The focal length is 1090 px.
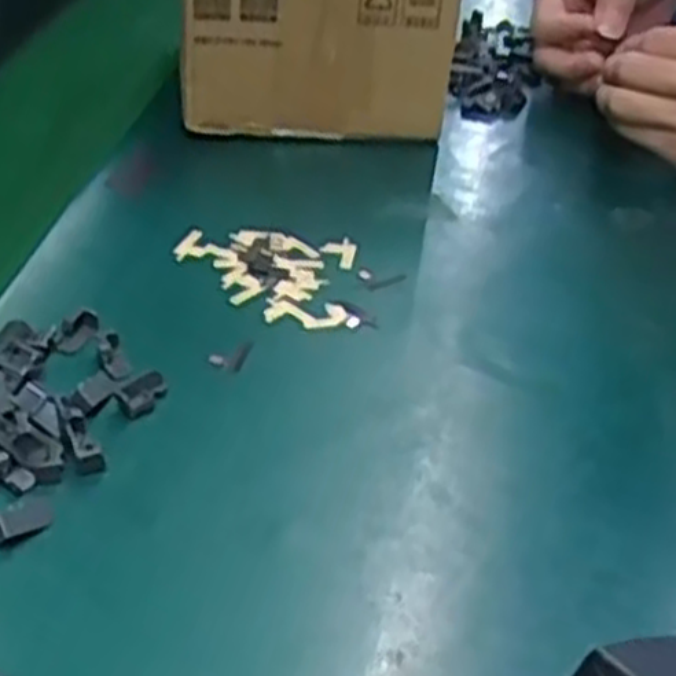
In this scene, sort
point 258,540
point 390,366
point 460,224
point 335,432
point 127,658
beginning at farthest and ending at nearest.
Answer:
point 460,224 → point 390,366 → point 335,432 → point 258,540 → point 127,658

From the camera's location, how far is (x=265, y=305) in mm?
491

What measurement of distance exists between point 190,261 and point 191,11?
0.154 metres

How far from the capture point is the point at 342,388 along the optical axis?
438mm

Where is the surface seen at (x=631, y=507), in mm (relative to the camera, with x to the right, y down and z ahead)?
(105, 61, 390)

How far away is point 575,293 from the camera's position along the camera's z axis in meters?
0.515

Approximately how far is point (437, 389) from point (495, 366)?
3.3 cm

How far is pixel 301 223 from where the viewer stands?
0.555m

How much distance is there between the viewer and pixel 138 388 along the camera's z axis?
1.406ft

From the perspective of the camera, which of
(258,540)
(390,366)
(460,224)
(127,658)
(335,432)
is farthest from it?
(460,224)

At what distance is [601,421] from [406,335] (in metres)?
0.091

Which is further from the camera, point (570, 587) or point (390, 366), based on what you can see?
point (390, 366)

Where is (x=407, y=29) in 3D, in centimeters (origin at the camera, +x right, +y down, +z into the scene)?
(3.7, -16.5, 59.4)

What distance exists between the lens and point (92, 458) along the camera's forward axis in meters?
0.396

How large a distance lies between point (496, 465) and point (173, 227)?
0.220 metres

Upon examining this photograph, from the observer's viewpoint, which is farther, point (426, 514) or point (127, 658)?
point (426, 514)

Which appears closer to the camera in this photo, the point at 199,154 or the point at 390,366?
the point at 390,366

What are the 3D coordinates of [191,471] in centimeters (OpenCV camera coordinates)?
(-5.4, 4.9, 39.7)

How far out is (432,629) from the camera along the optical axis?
343 mm

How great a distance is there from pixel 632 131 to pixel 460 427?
259mm

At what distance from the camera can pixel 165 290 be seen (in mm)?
493

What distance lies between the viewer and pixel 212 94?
615 millimetres

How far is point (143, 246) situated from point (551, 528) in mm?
245
